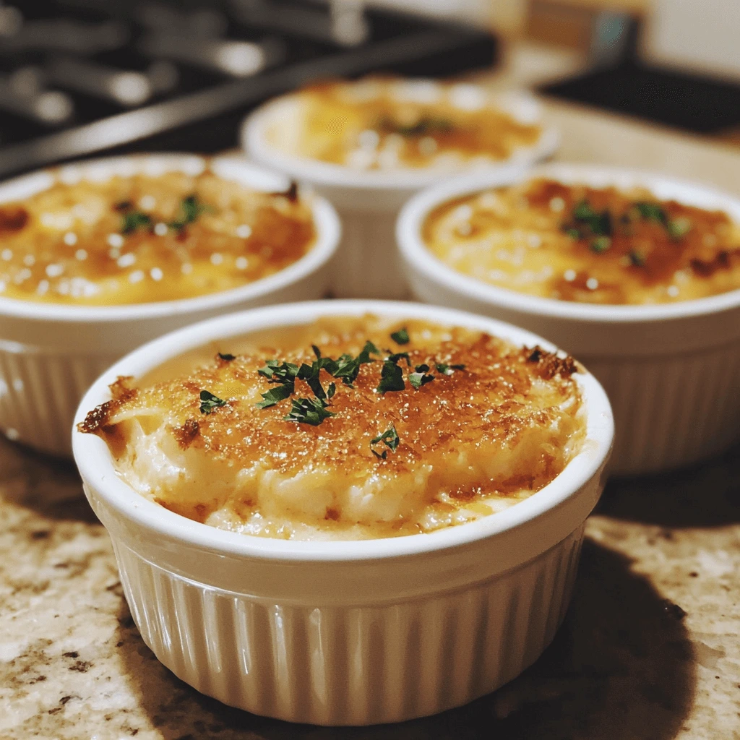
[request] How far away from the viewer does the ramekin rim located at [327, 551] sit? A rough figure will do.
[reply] 24 cm, roughly.
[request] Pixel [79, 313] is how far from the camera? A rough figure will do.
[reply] About 33 cm.
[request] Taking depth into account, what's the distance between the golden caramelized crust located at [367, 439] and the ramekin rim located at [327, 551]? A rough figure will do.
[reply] Close to 3 cm.
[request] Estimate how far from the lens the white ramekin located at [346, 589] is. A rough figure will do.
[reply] Around 25 cm.
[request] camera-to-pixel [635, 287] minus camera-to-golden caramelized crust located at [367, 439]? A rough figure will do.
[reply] 7 cm.
